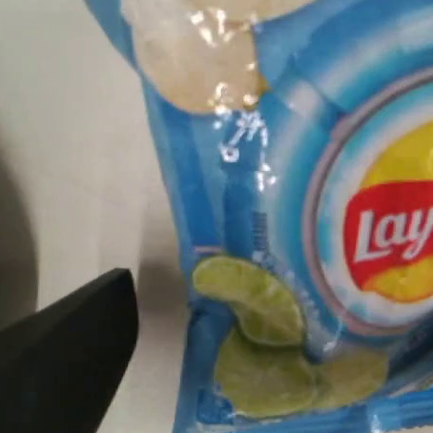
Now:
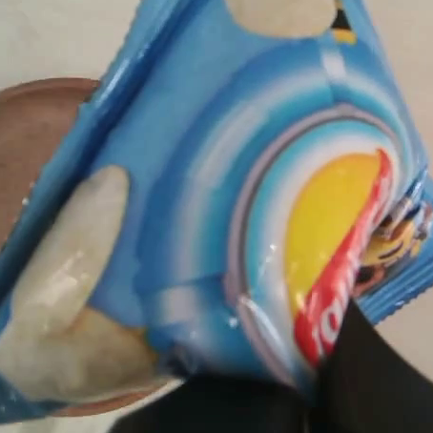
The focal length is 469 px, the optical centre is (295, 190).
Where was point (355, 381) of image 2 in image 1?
on the gripper
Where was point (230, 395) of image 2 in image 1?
on the gripper
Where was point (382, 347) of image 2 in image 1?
on the gripper
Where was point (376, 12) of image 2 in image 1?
out of view
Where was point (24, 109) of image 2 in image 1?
out of view
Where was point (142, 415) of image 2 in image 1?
on the gripper
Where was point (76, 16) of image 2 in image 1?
out of view
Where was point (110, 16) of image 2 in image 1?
out of view
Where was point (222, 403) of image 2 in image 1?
on the gripper
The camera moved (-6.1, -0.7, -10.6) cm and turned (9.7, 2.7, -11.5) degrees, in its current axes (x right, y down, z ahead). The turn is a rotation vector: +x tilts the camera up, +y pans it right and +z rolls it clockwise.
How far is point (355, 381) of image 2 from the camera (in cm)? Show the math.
In image 1: it moves with the camera, so can't triangulate
Depth by eye ≈ 7.0 cm
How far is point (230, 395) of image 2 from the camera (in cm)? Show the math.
In image 1: it moves with the camera, so can't triangulate
Depth by eye ≈ 6.4 cm
